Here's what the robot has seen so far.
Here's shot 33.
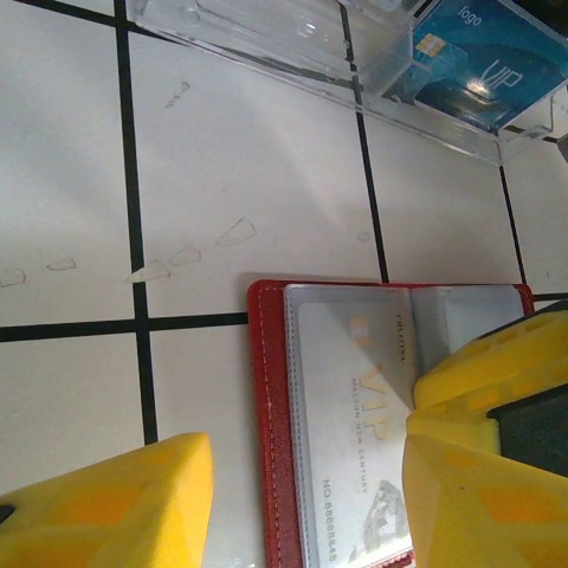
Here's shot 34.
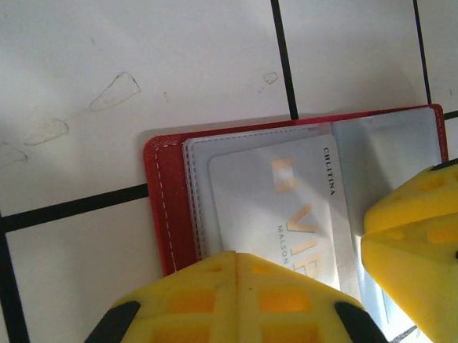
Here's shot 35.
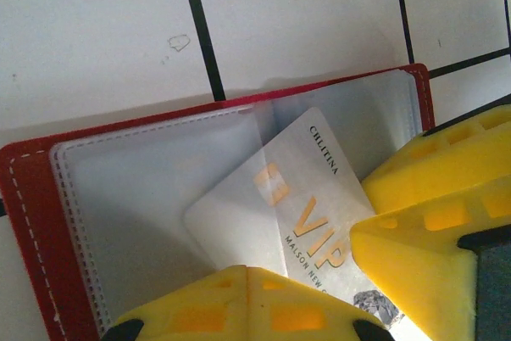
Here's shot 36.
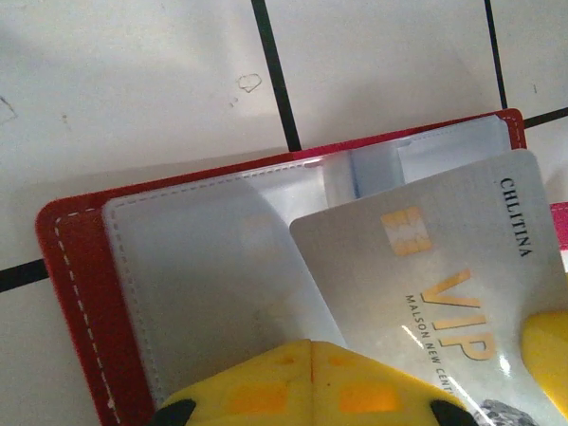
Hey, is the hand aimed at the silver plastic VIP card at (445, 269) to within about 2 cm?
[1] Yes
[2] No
[2] No
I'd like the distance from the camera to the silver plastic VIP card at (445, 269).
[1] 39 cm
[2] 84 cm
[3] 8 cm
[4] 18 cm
[3] 8 cm
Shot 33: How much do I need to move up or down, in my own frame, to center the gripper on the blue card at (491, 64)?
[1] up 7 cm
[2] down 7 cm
[1] up 7 cm
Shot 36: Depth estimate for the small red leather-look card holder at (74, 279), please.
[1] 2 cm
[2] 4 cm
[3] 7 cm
[3] 7 cm
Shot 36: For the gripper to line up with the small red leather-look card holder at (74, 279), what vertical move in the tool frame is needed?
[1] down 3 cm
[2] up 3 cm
[2] up 3 cm
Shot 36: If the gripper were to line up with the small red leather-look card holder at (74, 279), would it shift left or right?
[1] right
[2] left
[2] left
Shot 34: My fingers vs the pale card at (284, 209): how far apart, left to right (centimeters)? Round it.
Right 2 cm
